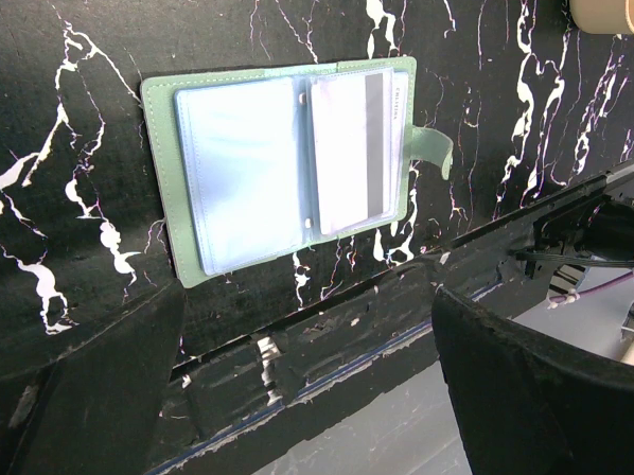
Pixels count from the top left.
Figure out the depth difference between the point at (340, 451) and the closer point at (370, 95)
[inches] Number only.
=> 5.5
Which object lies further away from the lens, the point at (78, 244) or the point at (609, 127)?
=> point at (609, 127)
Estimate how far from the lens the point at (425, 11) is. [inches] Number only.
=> 9.5
